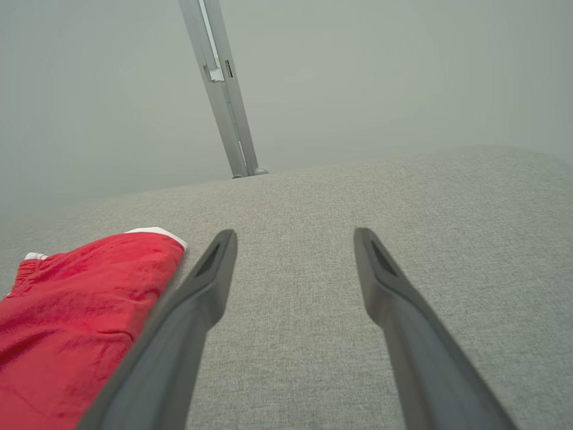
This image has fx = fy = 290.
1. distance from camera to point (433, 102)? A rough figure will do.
Roughly 67 cm from the viewpoint.
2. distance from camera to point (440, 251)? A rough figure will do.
Roughly 25 cm from the viewpoint.
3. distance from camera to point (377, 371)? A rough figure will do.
Roughly 18 cm from the viewpoint.
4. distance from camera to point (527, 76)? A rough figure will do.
Roughly 63 cm from the viewpoint.
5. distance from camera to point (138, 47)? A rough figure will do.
Roughly 62 cm from the viewpoint.
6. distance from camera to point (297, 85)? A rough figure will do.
Roughly 66 cm from the viewpoint.
